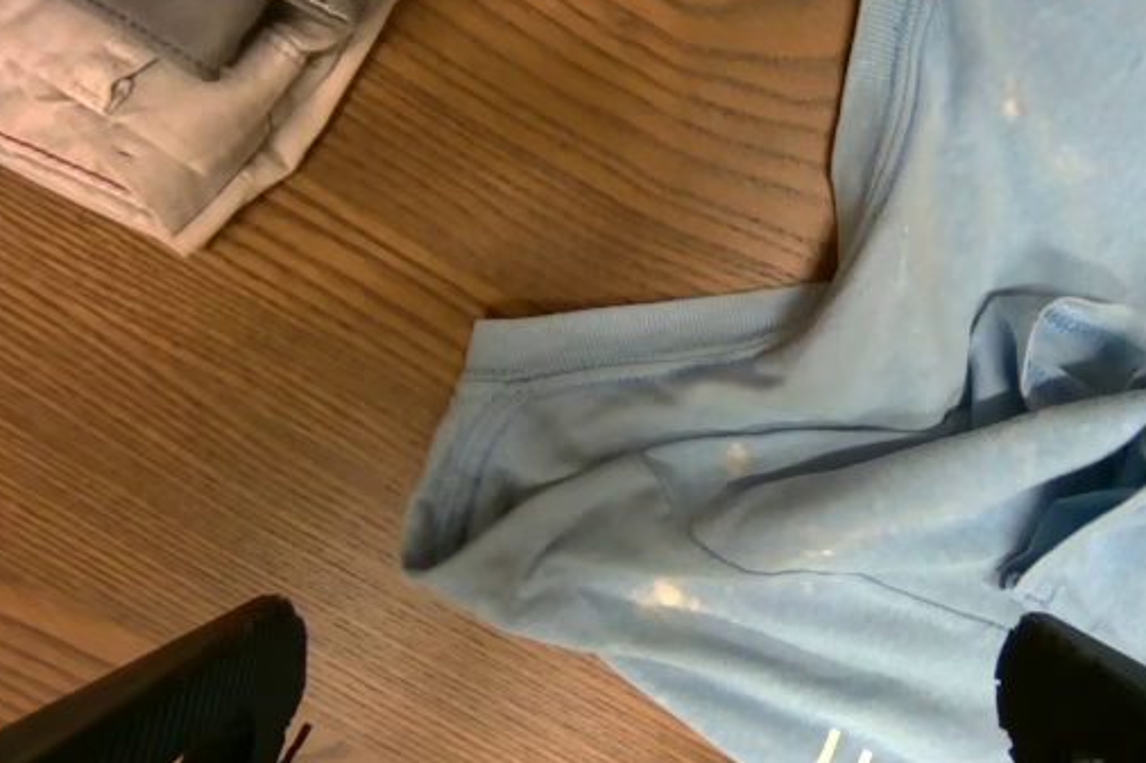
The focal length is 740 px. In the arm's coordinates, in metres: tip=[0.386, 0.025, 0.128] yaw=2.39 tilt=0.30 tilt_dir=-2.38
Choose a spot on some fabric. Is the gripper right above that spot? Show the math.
Fabric: at (768, 490)
Where the gripper would land: (645, 424)
Error right in the image ≈ 0.037 m
Error up in the image ≈ -0.018 m
Image right, in the arm's axes = (cos(yaw), sin(yaw)) = (cos(2.39), sin(2.39)) = (-0.731, 0.683)
Image up, in the arm's axes = (-sin(yaw), cos(yaw)) = (-0.683, -0.731)
Move = error right × image right + error up × image up = 0.037 × (-0.731, 0.683) + (-0.018) × (-0.683, -0.731) = (-0.015, 0.038) m
Target = tip + move = (0.386, 0.025) + (-0.015, 0.038) = (0.371, 0.063) m
Length of the move = √((-0.015)² + 0.038²) = 0.041 m
Lined up (within 0.02 m)? 0.041 ≥ 0.02, so no
